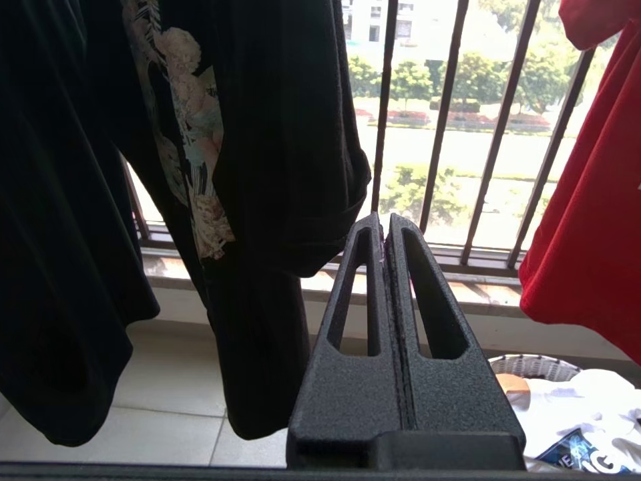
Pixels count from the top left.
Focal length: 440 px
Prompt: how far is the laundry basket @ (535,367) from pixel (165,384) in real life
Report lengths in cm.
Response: 102.5

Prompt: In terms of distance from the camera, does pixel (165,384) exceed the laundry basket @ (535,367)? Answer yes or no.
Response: Yes

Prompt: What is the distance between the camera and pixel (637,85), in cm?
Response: 45.5

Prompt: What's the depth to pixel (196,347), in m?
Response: 1.402

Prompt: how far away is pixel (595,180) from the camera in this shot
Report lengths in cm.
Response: 49.5

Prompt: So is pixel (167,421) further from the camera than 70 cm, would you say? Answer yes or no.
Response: Yes

